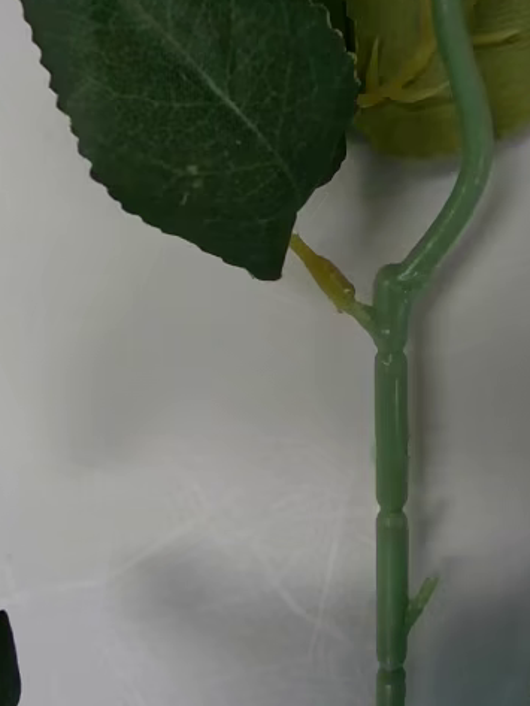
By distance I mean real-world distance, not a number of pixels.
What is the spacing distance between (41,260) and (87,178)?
0.066 ft

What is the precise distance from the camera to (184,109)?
66mm

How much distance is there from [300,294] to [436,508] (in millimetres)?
51

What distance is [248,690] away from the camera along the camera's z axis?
139mm

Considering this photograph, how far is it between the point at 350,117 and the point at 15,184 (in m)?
0.076

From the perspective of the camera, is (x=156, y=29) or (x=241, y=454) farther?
(x=241, y=454)

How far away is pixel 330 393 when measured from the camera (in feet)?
0.380

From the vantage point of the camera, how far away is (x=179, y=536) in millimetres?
132

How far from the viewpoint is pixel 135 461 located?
130 millimetres

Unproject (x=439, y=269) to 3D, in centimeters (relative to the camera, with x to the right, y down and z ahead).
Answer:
(3.2, -1.5, 10.5)

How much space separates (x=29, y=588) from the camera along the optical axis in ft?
0.477

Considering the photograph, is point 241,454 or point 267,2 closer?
point 267,2

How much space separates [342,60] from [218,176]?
20 mm

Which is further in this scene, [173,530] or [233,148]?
[173,530]

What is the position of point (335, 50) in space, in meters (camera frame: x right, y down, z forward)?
(0.008, -0.036, 0.067)

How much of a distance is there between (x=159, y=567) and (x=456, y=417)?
0.075 m

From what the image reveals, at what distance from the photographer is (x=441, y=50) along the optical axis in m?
0.081

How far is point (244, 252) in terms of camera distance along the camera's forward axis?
0.077 m

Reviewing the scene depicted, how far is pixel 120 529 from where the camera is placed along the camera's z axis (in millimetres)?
135

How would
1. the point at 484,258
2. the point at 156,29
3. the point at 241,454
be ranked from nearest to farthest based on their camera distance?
the point at 156,29
the point at 484,258
the point at 241,454

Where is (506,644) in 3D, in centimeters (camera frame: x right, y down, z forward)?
(5.0, 6.1, 12.1)

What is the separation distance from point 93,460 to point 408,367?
0.072 metres

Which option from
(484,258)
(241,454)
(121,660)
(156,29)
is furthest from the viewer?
(121,660)
